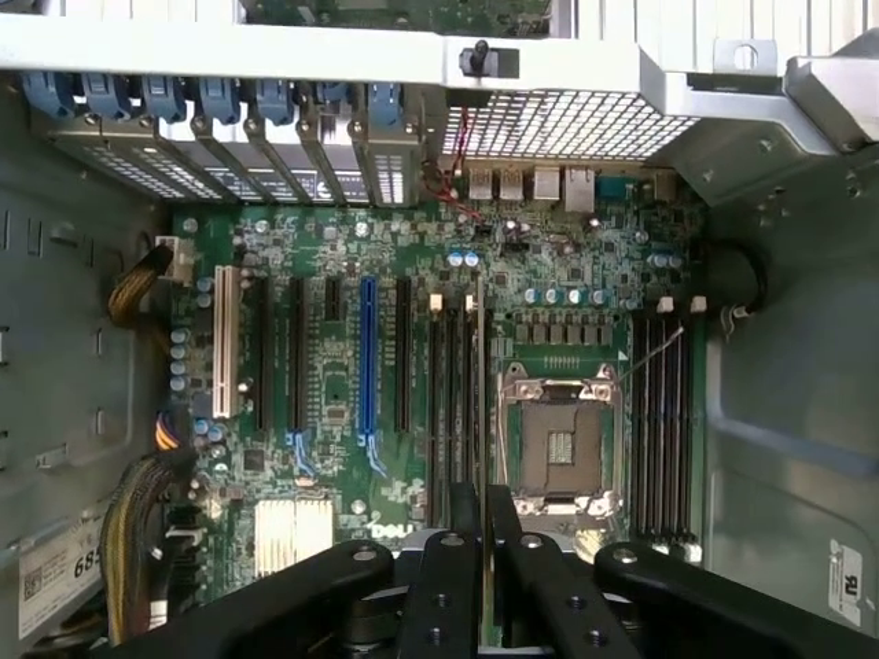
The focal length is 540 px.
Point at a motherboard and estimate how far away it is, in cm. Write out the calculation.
Position in the image: (374, 357)
Edges: (172, 406), (691, 366)
Size in pixels = sqrt((691 - 172)^2 + (406 - 366)^2) = 521 px
Physical size ≈ 31.2 cm
Depth = focal length * physical size / size in pixels = 540 * 31.2 / 521 = 32.3 cm
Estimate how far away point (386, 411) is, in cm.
32.3
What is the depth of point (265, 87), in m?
0.20
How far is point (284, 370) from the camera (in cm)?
31.9
